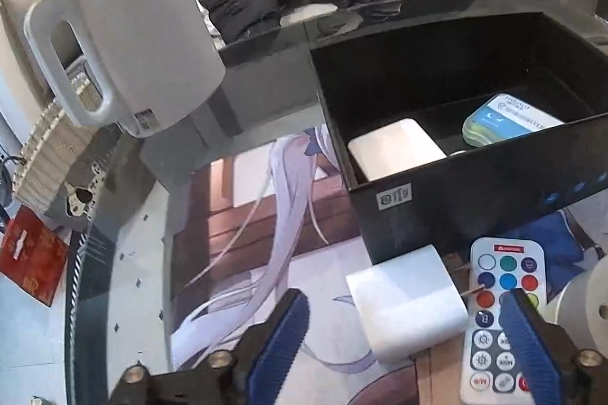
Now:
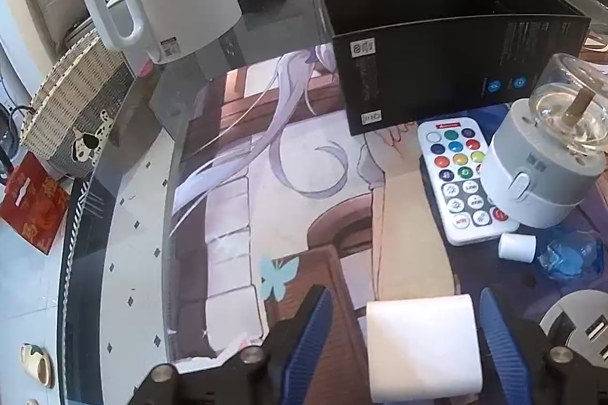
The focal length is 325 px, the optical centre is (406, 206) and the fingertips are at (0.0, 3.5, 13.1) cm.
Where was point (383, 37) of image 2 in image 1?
[422, 182]
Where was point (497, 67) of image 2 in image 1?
[557, 179]
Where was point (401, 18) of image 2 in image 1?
[419, 89]
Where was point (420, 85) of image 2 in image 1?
[463, 216]
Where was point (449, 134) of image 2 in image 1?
[506, 262]
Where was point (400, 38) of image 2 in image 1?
[443, 177]
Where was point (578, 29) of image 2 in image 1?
out of view
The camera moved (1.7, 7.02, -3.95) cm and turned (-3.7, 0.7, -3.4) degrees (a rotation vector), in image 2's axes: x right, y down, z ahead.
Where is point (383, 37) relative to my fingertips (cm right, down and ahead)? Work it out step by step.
Same point in image 1: (422, 182)
Lens distortion: too large to triangulate
Depth ≈ 15.0 cm
Right of the camera ≈ -1.1 cm
Down from the camera ≈ -8.7 cm
Offset = (right, down, depth) - fingertips = (-1.1, -8.7, 15.0) - (0.0, 3.5, 13.1) = (-1.1, -12.2, 1.9) cm
Would closing now pinch that exact spot? no
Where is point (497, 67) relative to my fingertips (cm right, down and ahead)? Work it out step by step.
Same point in image 1: (557, 179)
Lens distortion: too large to triangulate
Depth ≈ 18.8 cm
Right of the camera ≈ 5.9 cm
Down from the camera ≈ -8.9 cm
Offset = (right, down, depth) - fingertips = (5.9, -8.9, 18.8) - (0.0, 3.5, 13.1) = (5.9, -12.4, 5.7) cm
Would closing now pinch that exact spot? no
